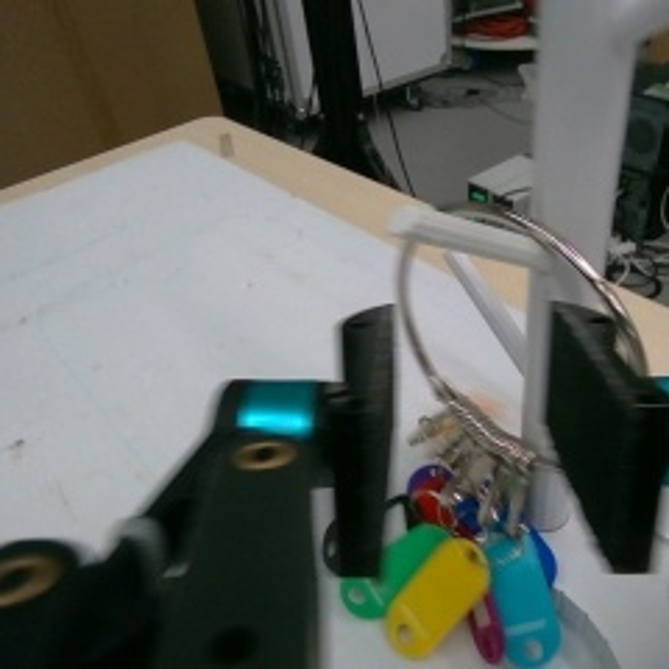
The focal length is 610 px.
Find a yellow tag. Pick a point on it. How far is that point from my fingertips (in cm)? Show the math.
Where the fingertips would meet: pixel (457, 369), depth ≈ 11.2 cm
Yellow tag: pixel (444, 592), depth ≈ 19.6 cm
Ahead = object depth − fingertip depth = 19.6 − 11.2 = 8.4 cm
Right of the fingertips ≈ 0.3 cm
Down from the fingertips ≈ 7.7 cm
Distance = √(ahead² + right² + down²) = √(8.4² + 0.3² + 7.7²) = 11.4 cm
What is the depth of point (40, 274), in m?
0.429
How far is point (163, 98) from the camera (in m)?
1.818
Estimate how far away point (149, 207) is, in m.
0.493
